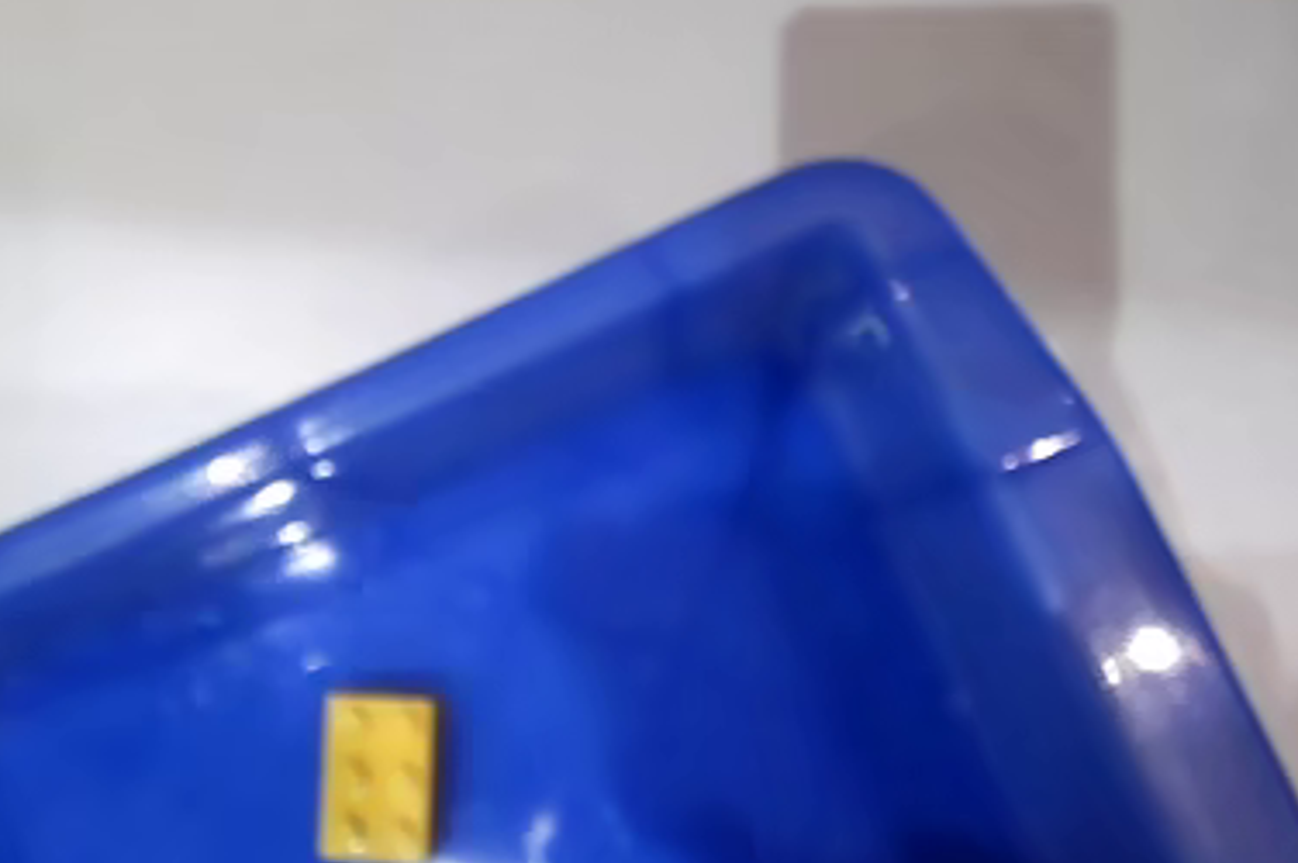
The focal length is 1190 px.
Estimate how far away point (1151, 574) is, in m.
0.121
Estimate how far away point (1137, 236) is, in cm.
18.7
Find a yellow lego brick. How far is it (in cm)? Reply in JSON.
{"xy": [378, 754], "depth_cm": 19.0}
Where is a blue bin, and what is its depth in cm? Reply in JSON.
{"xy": [792, 605], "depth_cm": 18.9}
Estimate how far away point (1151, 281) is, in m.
0.186
